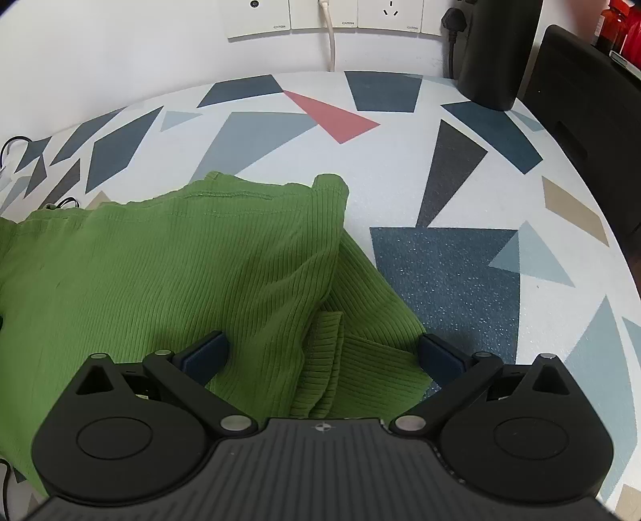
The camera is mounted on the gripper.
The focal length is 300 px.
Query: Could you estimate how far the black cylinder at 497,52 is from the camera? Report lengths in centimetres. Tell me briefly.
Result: Somewhere near 22.8 centimetres.
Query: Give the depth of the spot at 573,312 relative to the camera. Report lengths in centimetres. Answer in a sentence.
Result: I'd estimate 15.5 centimetres.
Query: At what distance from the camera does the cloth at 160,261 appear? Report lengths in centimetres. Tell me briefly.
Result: Roughly 15.6 centimetres.
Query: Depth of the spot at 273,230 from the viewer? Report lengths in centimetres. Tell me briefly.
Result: Close to 16.5 centimetres.
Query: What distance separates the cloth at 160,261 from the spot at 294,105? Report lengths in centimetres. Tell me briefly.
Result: About 22.1 centimetres.
